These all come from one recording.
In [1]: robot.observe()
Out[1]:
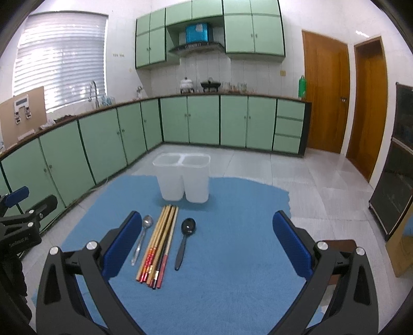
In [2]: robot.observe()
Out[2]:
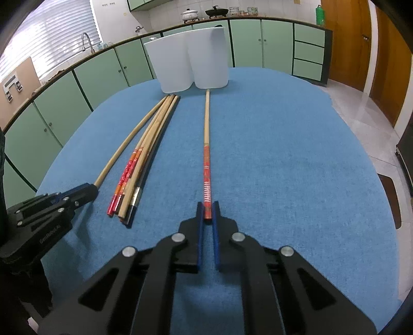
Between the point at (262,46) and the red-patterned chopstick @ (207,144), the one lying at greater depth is the point at (262,46).
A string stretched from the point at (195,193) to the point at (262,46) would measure 77 inches.
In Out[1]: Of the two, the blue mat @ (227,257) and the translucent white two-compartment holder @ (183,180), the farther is the translucent white two-compartment holder.
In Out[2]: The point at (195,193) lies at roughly 6 inches from the camera.
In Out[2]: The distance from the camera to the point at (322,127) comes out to 7 inches.
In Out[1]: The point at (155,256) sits 11 inches from the camera.
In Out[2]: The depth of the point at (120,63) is 46 inches.
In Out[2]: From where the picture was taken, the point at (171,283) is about 2 inches away.
